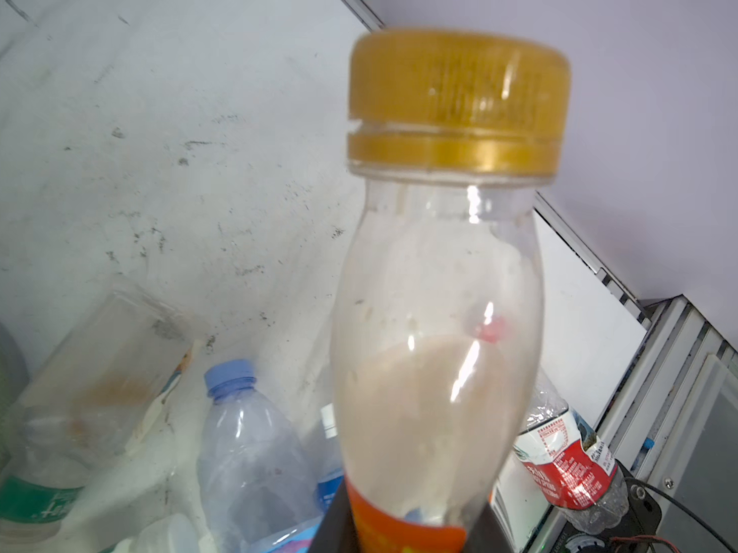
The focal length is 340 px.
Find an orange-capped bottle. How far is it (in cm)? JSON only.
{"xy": [458, 101], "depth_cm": 5.1}
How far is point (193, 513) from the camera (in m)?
0.240
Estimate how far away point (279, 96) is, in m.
0.348
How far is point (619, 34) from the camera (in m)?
0.302
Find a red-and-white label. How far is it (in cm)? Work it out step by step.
Pixel: (573, 473)
Edges: (537, 483), (600, 439)
Span in the image = √((600 − 537)² + (483 − 439)²) = 77 px
Real span ≈ 6.3 cm
Distance from the camera = focal length × real span ÷ span in the image = 340 × 6.3 ÷ 77 = 27.8 cm
